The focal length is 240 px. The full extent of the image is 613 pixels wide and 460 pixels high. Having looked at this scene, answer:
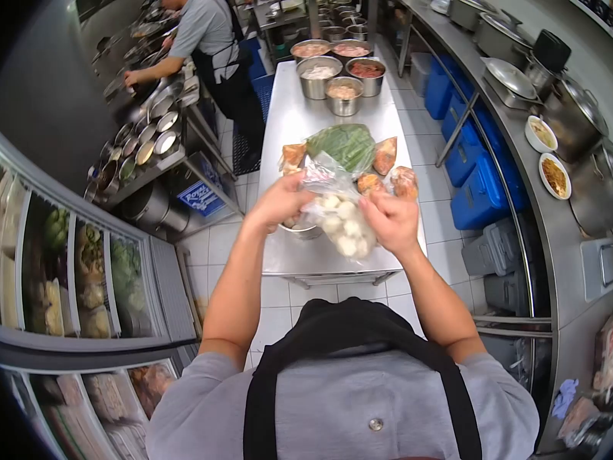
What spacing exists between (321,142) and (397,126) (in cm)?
32.1

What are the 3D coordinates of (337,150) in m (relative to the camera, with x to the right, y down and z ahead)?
(0.084, -0.222, 0.633)

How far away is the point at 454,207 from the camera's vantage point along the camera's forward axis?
4.679 ft

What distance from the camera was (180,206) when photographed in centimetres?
149.0

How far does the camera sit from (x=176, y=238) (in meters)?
1.649

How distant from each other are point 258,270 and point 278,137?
7.294 ft

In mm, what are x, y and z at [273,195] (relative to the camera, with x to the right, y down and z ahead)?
(-51, -53, 359)

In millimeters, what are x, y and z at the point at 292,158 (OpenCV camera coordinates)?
(-43, -212, 685)

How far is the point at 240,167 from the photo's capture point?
181.4 cm

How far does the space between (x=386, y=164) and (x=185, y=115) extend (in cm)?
99.8

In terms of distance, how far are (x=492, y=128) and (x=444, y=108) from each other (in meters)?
0.736

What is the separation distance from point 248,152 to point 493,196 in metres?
1.749

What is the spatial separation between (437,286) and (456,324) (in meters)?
0.078

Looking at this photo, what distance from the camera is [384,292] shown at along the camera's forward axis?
138.9 cm

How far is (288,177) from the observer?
15.19 inches

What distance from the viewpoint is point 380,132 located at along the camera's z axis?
30.44 inches

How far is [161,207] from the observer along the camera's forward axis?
1340mm

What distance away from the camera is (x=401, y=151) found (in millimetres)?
738
